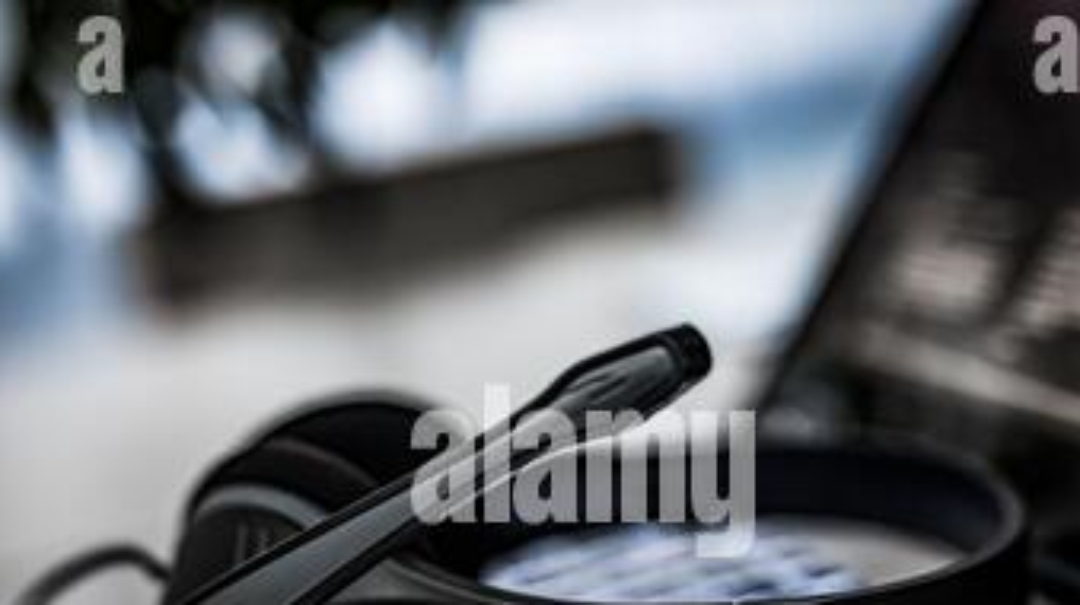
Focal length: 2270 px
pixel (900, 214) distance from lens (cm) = 67.2
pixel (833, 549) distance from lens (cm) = 58.7
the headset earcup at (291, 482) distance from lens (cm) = 47.9
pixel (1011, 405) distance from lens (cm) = 58.9
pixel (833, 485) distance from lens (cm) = 60.0
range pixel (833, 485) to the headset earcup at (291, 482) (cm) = 17.6
